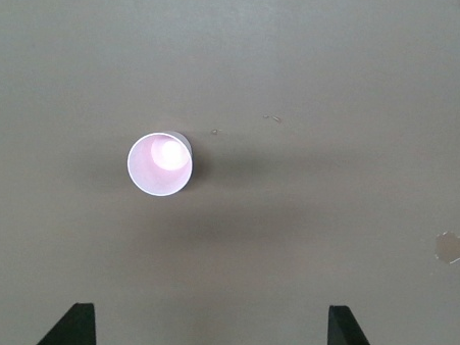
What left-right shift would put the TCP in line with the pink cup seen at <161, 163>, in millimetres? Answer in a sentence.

Centering the tool tip on the pink cup seen at <161, 163> calls for a sideways translation of 98 mm to the left.

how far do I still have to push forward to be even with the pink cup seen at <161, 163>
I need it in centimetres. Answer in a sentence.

The gripper's remaining advance to be level with the pink cup seen at <161, 163> is 38.9 cm.

